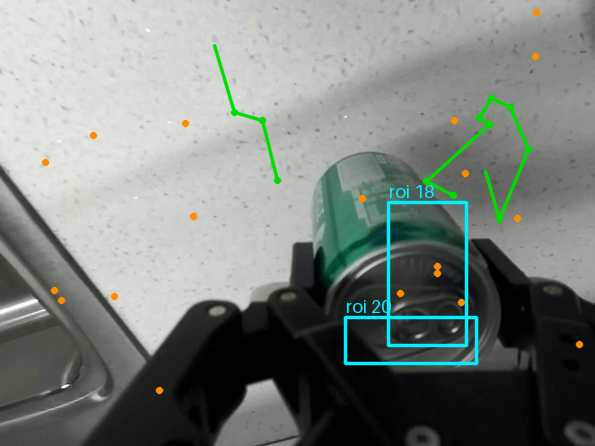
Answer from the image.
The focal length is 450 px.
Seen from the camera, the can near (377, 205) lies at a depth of 15 centimeters.
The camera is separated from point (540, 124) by 27 centimeters.
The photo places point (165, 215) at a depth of 31 centimeters.
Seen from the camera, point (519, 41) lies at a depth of 25 centimeters.
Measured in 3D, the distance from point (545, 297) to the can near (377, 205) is 6 centimeters.
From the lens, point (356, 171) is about 18 centimeters away.
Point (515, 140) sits 28 centimeters from the camera.
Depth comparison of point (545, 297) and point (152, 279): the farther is point (152, 279).
